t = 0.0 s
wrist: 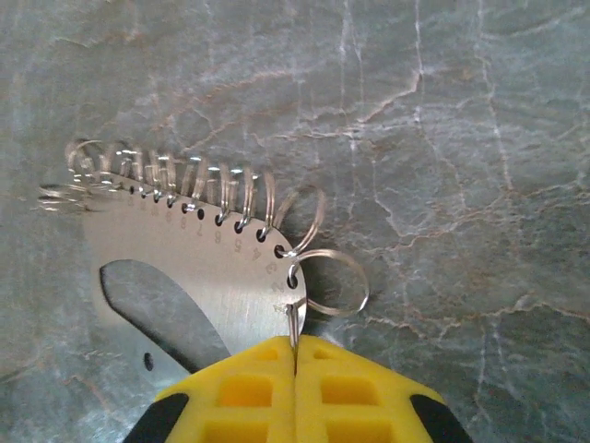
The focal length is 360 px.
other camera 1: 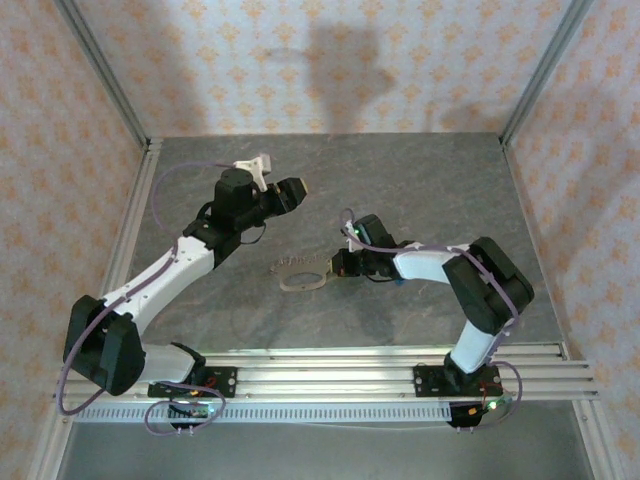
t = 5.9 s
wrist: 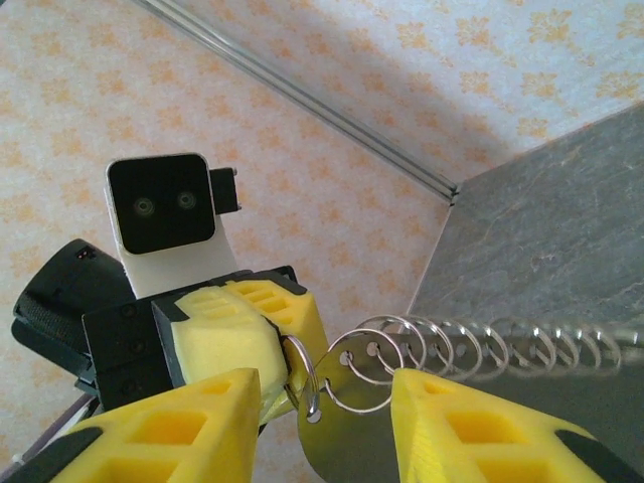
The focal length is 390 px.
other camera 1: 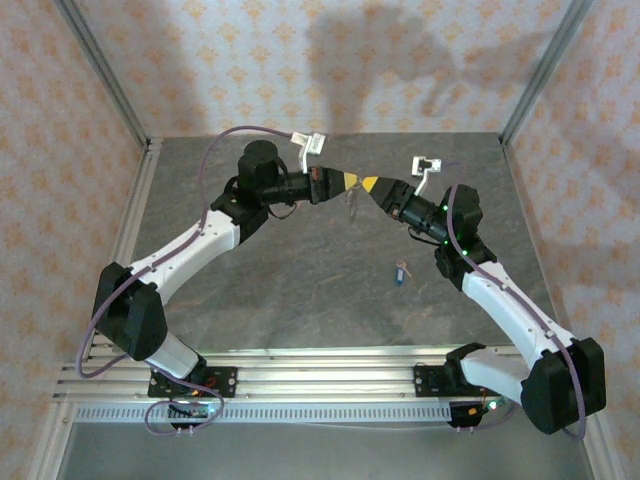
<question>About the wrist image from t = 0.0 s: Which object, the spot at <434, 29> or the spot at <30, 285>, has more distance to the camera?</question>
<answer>spot at <30, 285></answer>
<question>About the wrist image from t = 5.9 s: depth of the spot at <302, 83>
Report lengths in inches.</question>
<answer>33</answer>
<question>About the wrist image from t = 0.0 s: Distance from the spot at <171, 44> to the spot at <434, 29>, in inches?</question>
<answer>4</answer>
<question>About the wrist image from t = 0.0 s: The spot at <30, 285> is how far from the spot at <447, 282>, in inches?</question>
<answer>10</answer>
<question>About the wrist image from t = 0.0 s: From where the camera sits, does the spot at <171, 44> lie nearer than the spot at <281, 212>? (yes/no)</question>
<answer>No</answer>
